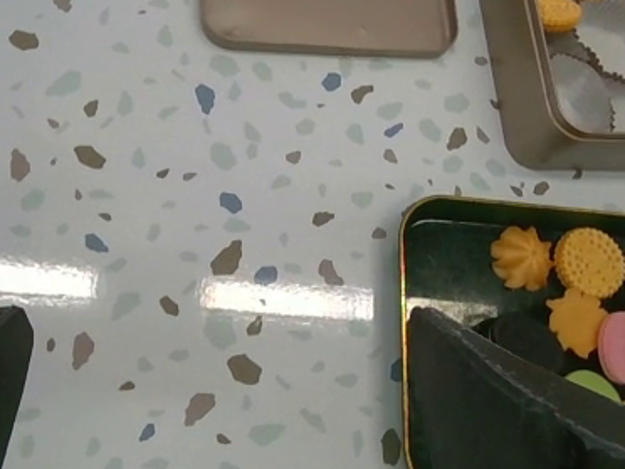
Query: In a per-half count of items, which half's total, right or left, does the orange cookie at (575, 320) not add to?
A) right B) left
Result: B
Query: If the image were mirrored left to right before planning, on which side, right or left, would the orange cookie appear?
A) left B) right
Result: A
